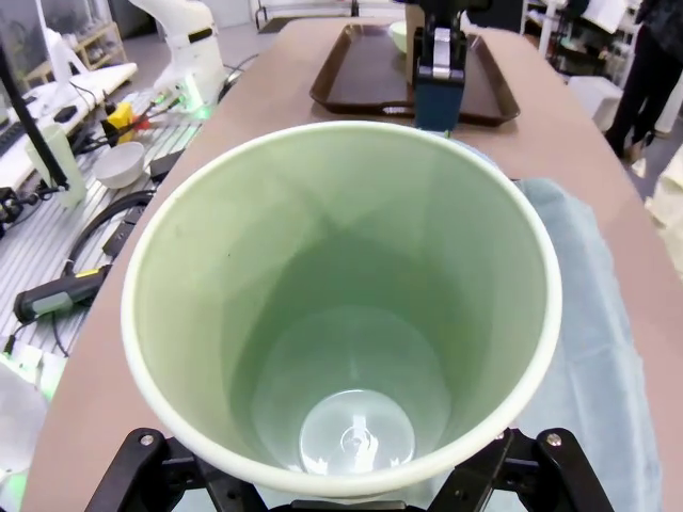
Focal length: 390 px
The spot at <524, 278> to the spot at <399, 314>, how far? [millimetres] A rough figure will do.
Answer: roughly 79 mm
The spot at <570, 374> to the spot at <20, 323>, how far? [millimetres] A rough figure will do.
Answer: roughly 679 mm
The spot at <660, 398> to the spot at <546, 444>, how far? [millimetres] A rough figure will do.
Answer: roughly 258 mm
